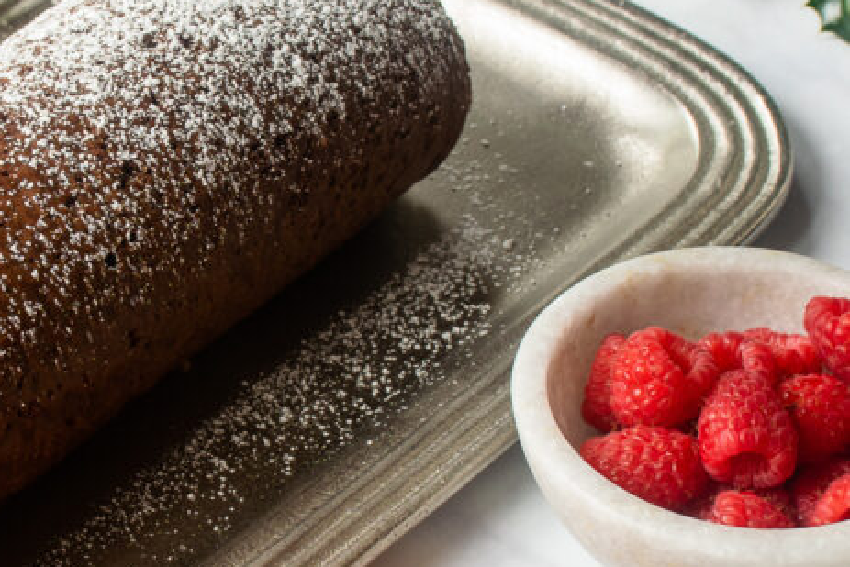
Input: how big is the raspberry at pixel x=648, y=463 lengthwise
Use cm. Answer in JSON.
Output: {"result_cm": 2.5}
